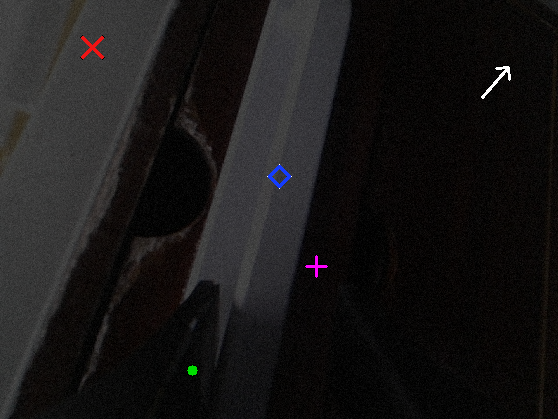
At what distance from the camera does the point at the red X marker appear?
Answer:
approx. 15.3 cm
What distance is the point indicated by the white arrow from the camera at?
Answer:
approx. 22.4 cm
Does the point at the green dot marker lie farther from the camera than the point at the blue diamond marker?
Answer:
no
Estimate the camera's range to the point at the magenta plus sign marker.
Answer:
approx. 15.6 cm
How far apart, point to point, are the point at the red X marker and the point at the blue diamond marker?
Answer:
approx. 8.6 cm
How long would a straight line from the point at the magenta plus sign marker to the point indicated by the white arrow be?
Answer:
approx. 15.5 cm
